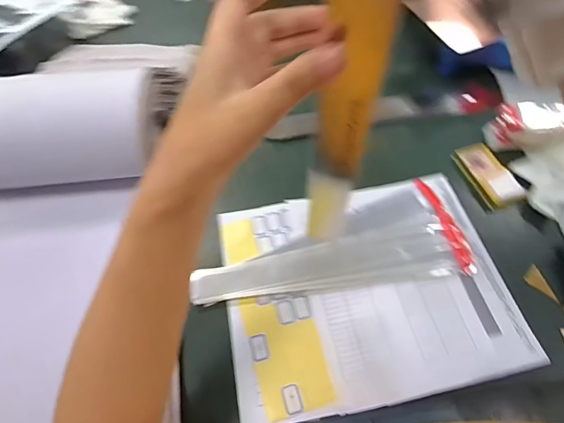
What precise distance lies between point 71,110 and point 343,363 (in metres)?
0.541

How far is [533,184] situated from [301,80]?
0.517m

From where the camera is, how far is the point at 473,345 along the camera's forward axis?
17.87 inches

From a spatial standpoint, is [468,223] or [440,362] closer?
[440,362]

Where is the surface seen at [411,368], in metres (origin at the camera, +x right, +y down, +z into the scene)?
(0.156, 0.189, 0.442)

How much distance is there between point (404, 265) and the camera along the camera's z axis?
519mm

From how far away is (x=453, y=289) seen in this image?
493 millimetres

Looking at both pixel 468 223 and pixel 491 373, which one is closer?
pixel 491 373

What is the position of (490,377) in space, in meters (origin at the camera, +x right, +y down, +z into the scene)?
(0.249, 0.198, 0.434)

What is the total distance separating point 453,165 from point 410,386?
35.1 centimetres

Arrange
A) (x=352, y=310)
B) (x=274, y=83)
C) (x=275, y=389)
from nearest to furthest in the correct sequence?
(x=274, y=83), (x=275, y=389), (x=352, y=310)

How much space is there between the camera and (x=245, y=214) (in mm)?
565

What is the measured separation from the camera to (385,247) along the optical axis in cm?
53.3

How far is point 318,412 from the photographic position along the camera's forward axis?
420mm

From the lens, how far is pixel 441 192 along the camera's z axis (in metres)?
0.576

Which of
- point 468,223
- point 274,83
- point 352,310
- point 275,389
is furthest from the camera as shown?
point 468,223

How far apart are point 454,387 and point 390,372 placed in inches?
2.92

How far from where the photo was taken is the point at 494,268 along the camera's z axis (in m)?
0.504

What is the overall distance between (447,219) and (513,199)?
104 mm

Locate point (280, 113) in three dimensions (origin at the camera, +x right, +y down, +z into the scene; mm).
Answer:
(-1, -53, 208)

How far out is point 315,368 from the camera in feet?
1.467

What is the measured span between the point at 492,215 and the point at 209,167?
490 millimetres
